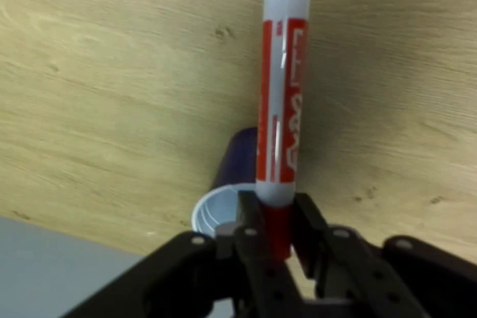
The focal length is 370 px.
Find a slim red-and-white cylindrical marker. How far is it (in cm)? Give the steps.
Location: (274, 141)
Edges: (258, 126), (299, 128)
Size in pixels = √((299 − 258)² + (128 − 126)²) = 41 px
True size ≈ 1.6 cm
Depth = focal length × true size ÷ size in pixels = 370 × 1.6 ÷ 41 = 14.4 cm
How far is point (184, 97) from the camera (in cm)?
38.6
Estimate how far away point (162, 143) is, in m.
0.426
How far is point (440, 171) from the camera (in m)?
0.394
